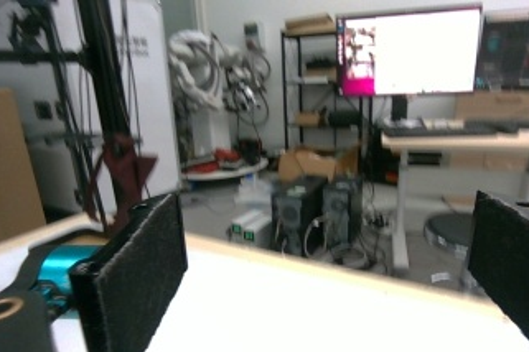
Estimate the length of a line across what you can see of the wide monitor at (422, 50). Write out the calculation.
True size: about 59.5 cm
Edges: (338, 55), (476, 47)
Apparent size = sqrt((476 - 338)^2 + (55 - 47)^2) = 138 px
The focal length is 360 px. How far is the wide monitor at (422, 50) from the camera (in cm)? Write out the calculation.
Depth = focal length * true size / apparent size = 360 * 59.5 / 138 = 155.2 cm
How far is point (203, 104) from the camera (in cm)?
309.6
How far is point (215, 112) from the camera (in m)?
3.281
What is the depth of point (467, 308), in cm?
42.6
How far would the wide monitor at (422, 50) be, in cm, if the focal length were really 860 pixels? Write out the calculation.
Depth = focal length * true size / apparent size = 860 * 59.5 / 138 = 370.8 cm
